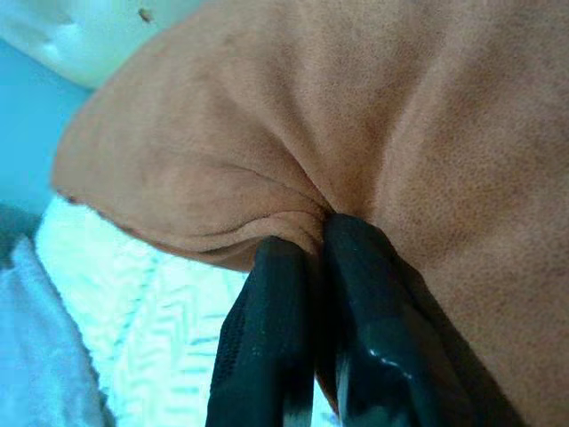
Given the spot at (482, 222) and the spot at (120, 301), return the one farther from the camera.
the spot at (120, 301)

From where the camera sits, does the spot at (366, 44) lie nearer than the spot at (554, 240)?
no

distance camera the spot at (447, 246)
roughly 8.1 centimetres

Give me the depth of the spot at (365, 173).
roughly 9.9 centimetres

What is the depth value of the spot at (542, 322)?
roughly 6.6 centimetres

